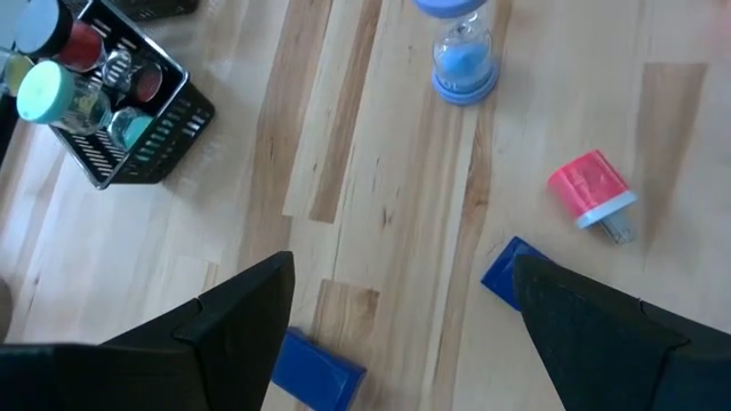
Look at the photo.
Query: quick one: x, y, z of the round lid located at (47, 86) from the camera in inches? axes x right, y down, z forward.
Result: (-8.4, -3.2, 9.6)
